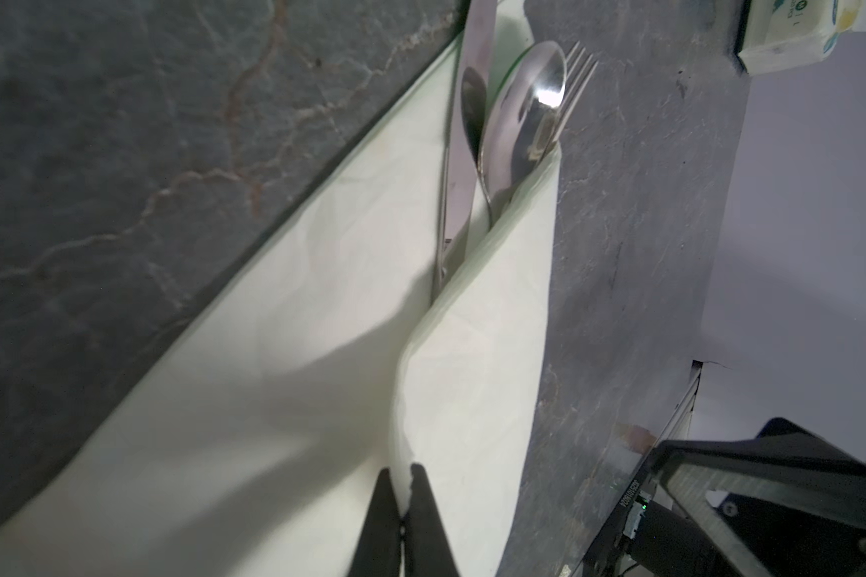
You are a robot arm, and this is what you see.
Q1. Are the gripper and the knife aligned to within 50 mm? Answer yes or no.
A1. no

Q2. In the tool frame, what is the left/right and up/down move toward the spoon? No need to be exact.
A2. 43 mm to the right; 87 mm up

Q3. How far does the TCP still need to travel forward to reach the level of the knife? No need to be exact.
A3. 54 mm

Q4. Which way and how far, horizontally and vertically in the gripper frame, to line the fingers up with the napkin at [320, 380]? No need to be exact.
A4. 19 mm to the left; 28 mm up

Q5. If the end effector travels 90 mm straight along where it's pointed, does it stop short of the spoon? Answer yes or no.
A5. no

